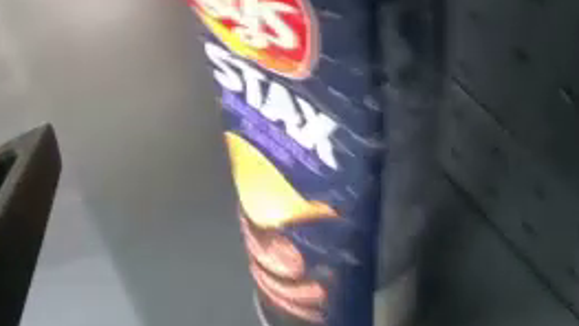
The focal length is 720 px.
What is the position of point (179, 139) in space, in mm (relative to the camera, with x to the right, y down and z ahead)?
(-58, -12, 378)

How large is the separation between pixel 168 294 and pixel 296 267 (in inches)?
3.91

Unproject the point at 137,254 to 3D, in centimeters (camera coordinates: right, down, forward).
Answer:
(-7.1, 4.2, 33.3)

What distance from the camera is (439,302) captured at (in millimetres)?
304

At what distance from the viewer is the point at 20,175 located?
0.107m

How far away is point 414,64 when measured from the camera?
17.8 cm

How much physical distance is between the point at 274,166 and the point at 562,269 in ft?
0.477

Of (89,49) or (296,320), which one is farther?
(89,49)

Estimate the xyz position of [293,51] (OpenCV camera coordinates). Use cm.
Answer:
(0.1, -2.6, 16.8)

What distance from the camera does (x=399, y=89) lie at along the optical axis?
18.0cm

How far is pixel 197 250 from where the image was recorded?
331 millimetres

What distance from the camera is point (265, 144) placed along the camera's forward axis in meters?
0.198

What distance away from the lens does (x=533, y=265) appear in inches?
12.01

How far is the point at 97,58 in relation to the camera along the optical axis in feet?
1.398

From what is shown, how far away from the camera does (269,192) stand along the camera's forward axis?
8.42 inches

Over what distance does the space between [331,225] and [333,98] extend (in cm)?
5.2

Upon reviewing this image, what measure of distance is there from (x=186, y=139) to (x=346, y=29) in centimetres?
22.6

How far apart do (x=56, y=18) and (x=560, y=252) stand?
1.094ft

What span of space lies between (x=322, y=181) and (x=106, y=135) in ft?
0.695
